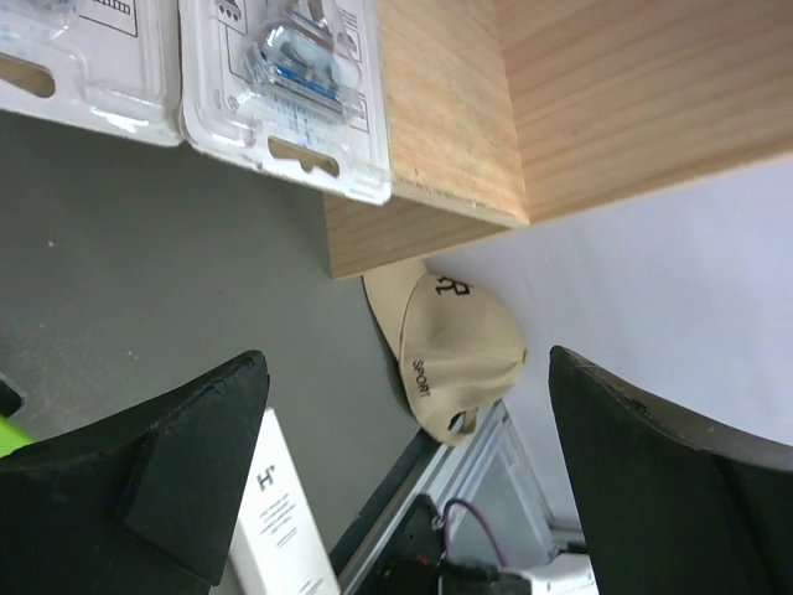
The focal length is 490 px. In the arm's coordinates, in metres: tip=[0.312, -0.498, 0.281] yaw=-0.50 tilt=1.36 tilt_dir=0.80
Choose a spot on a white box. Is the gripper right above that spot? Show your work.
White box: pixel (279, 557)
Going straight down, the gripper lands at: (90, 420)
Gap right in the picture ≈ 0.134 m
Gap up in the picture ≈ -0.087 m
Picture right, in the arm's axes = (cos(yaw), sin(yaw)) = (cos(-0.50), sin(-0.50)) = (0.878, -0.479)
Picture up, in the arm's axes = (-sin(yaw), cos(yaw)) = (0.479, 0.878)
Move = gap right × picture right + gap up × picture up = 0.134 × (0.878, -0.479) + (-0.087) × (0.479, 0.878) = (0.076, -0.141) m
Target = tip + move = (0.312, -0.498) + (0.076, -0.141) = (0.388, -0.639) m
Length of the move = √(0.076² + (-0.141)²) = 0.160 m
Lined up (within 0.02 m)? 0.160 ≥ 0.02, so no
